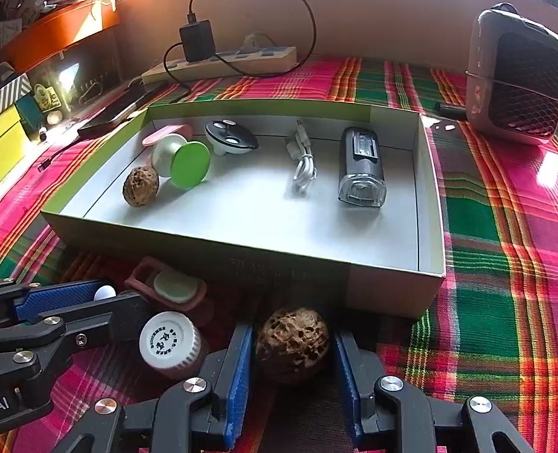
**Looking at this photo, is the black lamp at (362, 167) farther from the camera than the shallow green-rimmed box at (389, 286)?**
yes

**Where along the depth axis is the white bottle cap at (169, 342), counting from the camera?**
approximately 11.0 cm

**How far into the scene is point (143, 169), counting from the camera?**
approximately 19.2 cm

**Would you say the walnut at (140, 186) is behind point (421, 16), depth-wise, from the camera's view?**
no

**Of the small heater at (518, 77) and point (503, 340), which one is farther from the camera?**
the small heater at (518, 77)

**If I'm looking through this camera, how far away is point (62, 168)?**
approximately 28.4 cm

